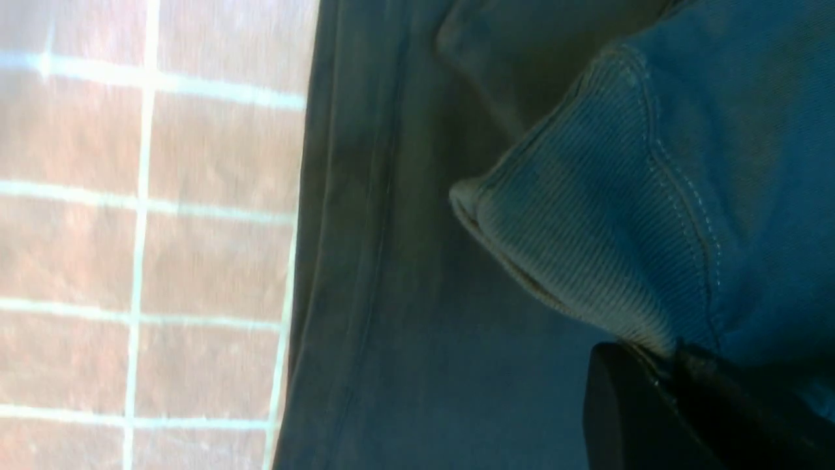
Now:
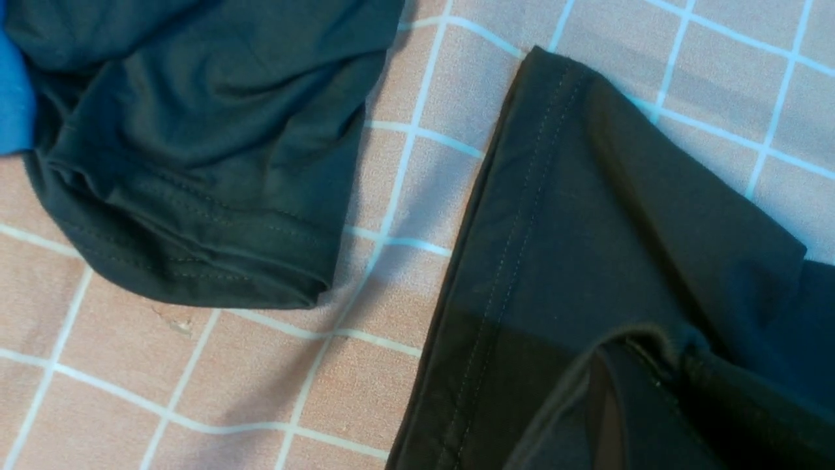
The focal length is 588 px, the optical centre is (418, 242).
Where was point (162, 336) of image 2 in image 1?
out of view
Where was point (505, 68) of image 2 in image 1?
out of view
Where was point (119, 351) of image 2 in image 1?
out of view
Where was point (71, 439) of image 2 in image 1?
out of view
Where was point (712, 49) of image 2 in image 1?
out of view
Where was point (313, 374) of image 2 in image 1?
out of view
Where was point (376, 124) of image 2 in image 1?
out of view
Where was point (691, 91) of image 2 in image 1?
out of view
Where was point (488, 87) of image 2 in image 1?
out of view
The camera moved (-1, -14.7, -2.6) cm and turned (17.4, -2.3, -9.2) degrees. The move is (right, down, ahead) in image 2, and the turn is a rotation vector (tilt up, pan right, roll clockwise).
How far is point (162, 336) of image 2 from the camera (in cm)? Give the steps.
Match in image 1: out of view, so can't triangulate
Depth ≈ 21.1 cm
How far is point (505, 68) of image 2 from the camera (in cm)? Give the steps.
Match in image 1: out of view, so can't triangulate
Depth ≈ 22.9 cm
